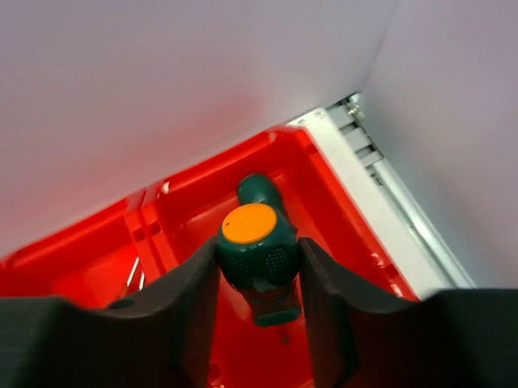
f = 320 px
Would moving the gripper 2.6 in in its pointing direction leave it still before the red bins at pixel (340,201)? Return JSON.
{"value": false}
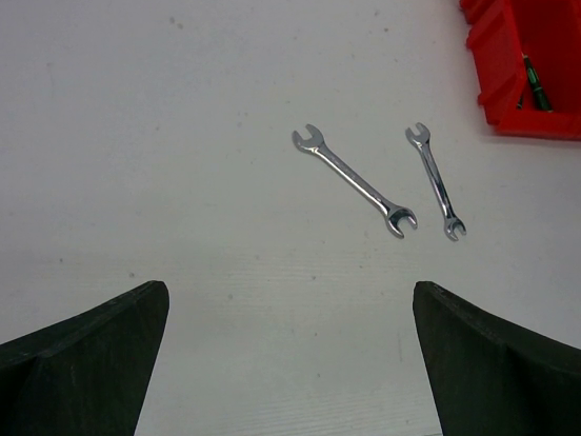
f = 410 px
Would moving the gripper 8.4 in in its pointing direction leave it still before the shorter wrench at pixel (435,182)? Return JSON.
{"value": true}
